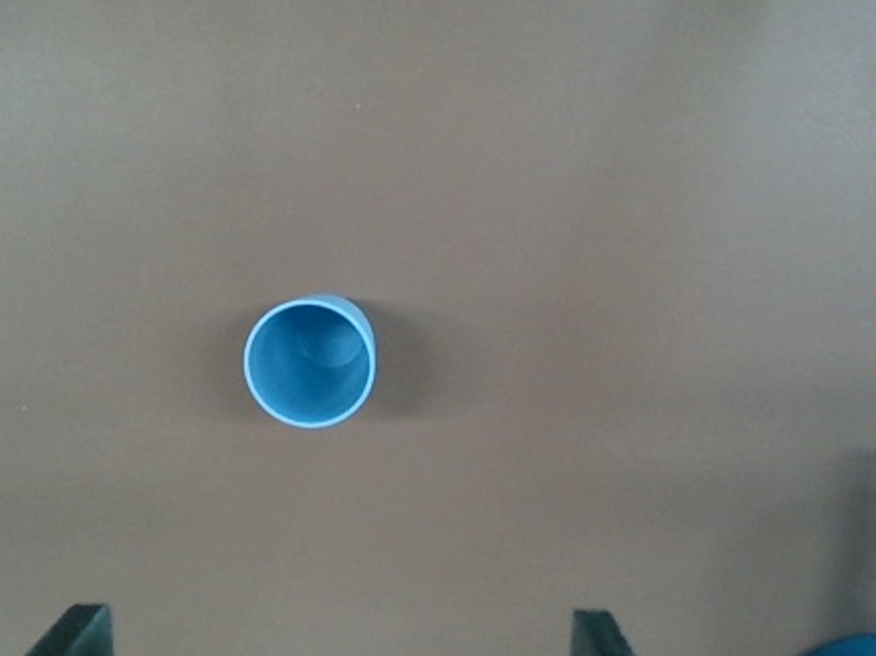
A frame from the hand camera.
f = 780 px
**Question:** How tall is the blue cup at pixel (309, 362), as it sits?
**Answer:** It stands 0.096 m high.

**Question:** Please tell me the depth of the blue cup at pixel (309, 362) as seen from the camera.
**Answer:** 0.573 m, roughly.

